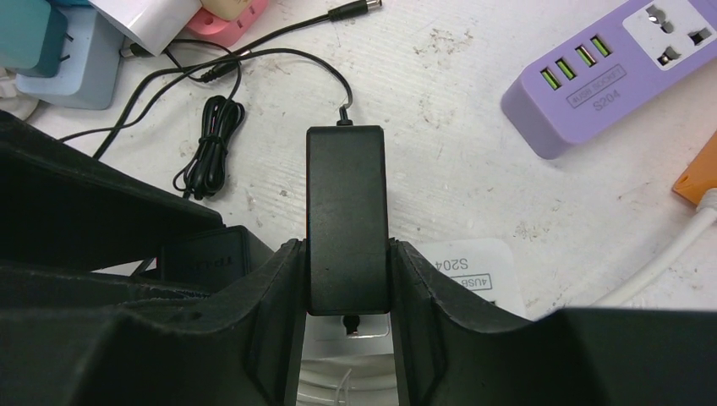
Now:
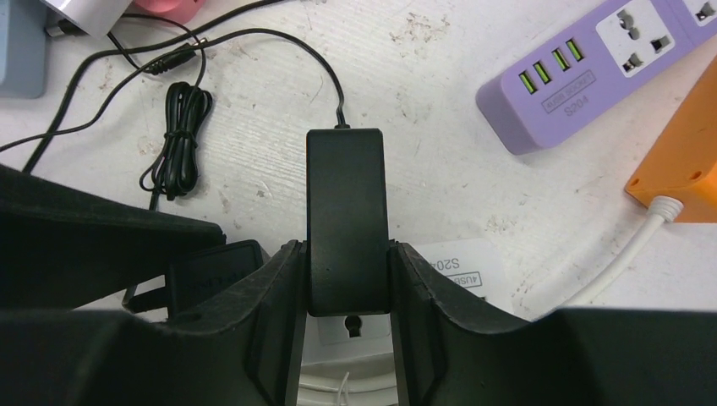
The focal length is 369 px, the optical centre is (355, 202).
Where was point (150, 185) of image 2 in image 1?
[182, 185]
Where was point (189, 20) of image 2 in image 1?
[233, 44]
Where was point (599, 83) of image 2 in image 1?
[630, 77]
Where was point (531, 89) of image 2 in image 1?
[554, 85]
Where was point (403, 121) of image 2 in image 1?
[426, 126]
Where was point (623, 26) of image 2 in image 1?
[654, 21]
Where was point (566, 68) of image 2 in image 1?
[592, 63]
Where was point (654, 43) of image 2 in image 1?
[692, 36]
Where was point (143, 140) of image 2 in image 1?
[184, 144]
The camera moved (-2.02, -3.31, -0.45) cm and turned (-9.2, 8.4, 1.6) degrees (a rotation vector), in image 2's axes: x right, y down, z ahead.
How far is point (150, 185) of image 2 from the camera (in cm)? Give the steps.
Same point in image 1: (182, 185)
Lens distortion: small
With the camera's turn undone = (182, 185) rotated by (9.2, -8.4, -1.6) degrees = (105, 127)
Parallax in y = 127 - 185 = -58 px
Pixels from centre = 127 - 202 = -75 px
Depth = (focal length * move down - pixels from centre * move ahead) / parallax = (369 * (-3.31) - (-75) * (-0.45)) / (-58) = (-1221.39 - 33.75) / (-58) = -1255.14 / (-58) = 21.6 cm
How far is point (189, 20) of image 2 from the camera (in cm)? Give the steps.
Same point in image 1: (233, 44)
Lens distortion: small
With the camera's turn undone = (233, 44) rotated by (9.2, -8.4, -1.6) degrees = (148, -41)
Parallax in y = -41 - 20 = -61 px
Pixels from centre = -41 - 202 = -243 px
Depth = (focal length * move down - pixels from centre * move ahead) / parallax = (369 * (-3.31) - (-243) * (-0.45)) / (-61) = (-1221.39 - 109.35) / (-61) = -1330.74 / (-61) = 21.8 cm
